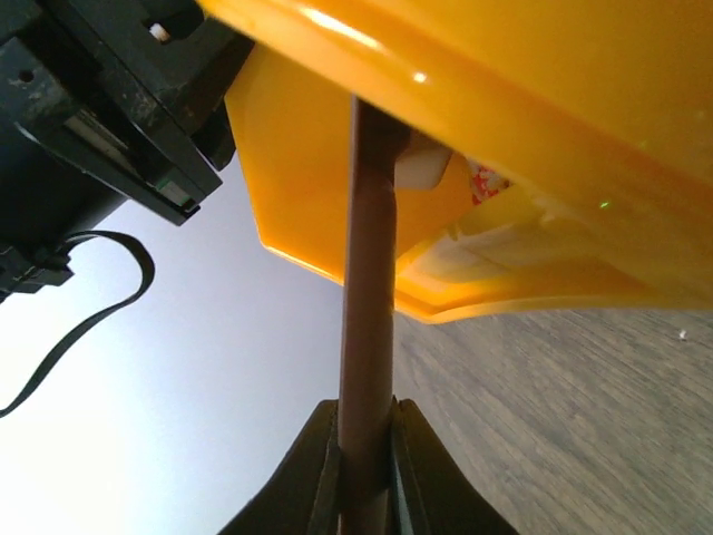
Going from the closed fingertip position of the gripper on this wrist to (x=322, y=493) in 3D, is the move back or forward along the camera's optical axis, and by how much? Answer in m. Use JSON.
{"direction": "back", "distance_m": 0.035}

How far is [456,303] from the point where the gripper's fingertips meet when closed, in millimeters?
41

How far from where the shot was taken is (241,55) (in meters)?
0.135

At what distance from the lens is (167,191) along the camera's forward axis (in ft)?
0.509

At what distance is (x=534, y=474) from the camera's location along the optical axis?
0.542ft

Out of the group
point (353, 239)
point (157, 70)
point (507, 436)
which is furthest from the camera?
point (507, 436)

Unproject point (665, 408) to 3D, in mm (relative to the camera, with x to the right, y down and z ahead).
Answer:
(71, 32, 98)

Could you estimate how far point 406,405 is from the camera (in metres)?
0.087

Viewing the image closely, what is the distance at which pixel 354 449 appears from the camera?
0.241ft

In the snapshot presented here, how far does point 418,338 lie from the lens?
0.889 feet

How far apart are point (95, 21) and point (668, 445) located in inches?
7.07

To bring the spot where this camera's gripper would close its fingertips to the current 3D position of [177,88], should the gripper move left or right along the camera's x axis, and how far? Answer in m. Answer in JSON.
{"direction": "left", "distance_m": 0.050}

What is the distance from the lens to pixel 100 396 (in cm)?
54.2

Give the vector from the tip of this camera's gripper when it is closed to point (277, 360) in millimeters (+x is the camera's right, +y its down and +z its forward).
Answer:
(-105, 92, 496)

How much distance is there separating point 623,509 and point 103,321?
544 mm

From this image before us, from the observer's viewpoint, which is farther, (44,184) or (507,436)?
(507,436)

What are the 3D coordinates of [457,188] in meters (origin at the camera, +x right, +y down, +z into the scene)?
(0.034, -0.026, 0.144)

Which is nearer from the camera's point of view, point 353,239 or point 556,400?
point 353,239

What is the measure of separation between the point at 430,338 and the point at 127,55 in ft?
0.641

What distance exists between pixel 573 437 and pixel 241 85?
0.154 metres

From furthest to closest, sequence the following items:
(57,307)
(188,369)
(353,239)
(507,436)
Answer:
(188,369) → (57,307) → (507,436) → (353,239)

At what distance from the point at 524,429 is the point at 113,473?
60.7 centimetres

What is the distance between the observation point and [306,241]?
0.457 ft

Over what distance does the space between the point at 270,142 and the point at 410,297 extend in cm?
6.7

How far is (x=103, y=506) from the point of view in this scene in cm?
58.8

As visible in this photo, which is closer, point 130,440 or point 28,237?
point 28,237

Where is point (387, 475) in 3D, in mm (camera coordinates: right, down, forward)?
(6, 36, 75)
